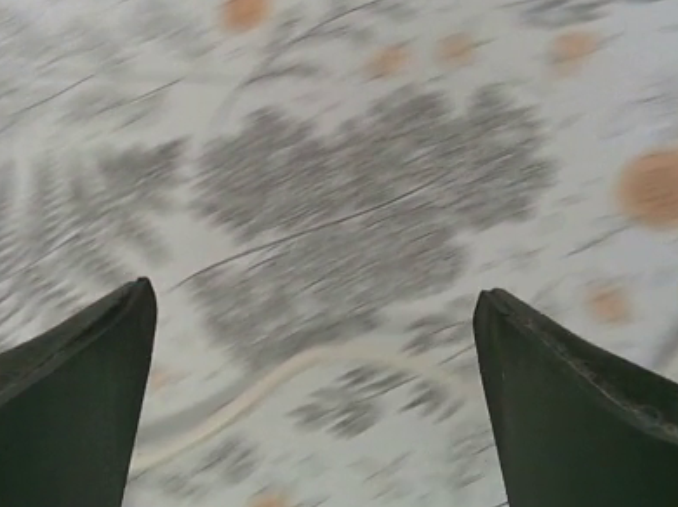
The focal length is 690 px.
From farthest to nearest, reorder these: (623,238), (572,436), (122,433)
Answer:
(623,238)
(122,433)
(572,436)

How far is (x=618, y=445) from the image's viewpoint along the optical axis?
0.080 meters

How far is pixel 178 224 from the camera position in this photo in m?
0.279

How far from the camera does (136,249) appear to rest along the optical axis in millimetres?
279

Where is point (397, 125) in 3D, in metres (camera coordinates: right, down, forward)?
(0.024, -0.053, 0.279)

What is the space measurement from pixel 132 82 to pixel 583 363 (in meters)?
0.247

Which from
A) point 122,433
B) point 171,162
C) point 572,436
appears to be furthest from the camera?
point 171,162

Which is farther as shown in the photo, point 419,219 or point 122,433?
point 419,219

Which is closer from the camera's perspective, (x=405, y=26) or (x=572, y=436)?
(x=572, y=436)

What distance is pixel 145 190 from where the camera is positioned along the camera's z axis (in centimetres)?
28.3

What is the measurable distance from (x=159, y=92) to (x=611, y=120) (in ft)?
0.617

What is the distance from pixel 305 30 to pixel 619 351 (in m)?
0.181

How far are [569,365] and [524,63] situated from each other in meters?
0.208

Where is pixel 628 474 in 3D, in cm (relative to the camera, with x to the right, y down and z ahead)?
(3.2, 2.4, 7.7)

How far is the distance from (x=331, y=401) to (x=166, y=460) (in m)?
0.067

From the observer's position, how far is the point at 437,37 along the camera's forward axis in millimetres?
284

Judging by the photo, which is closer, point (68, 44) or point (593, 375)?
point (593, 375)

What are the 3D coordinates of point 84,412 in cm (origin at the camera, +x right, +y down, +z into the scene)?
(-4.0, 2.5, 10.7)

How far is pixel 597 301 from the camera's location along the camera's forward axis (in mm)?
260

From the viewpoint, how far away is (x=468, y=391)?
258 millimetres

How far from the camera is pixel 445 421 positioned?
0.842ft

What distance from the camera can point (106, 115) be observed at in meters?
0.291

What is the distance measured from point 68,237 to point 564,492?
238 mm
